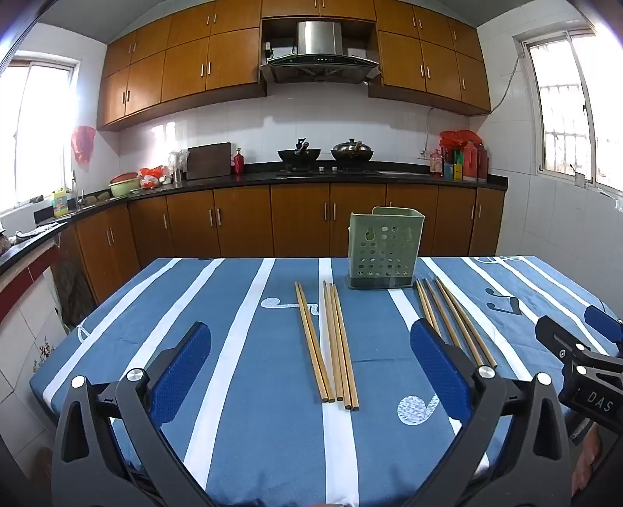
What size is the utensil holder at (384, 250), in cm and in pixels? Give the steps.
Actual span ≈ 16.1 cm
Opposite edges: (386, 206), (386, 288)
Span in pixels = 288 - 206 = 82 px
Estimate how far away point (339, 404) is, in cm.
21.9
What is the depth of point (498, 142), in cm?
150.3
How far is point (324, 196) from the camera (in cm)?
152.5
